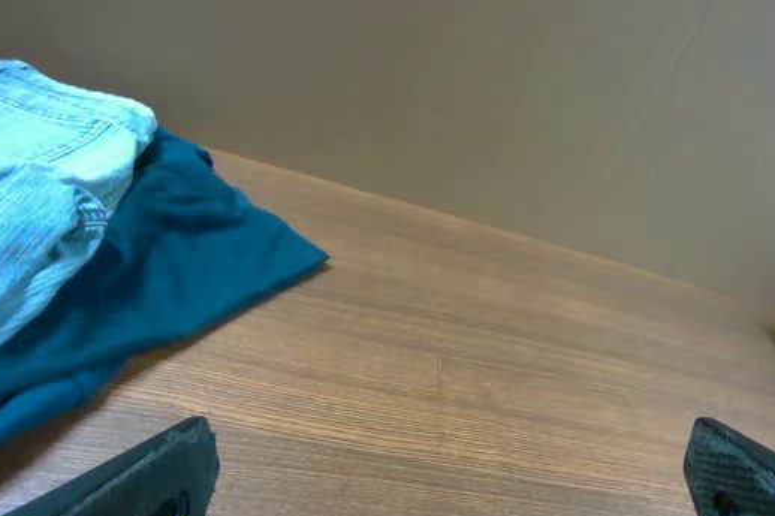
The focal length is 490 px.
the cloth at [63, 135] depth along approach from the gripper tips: 32 centimetres
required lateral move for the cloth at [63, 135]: Left
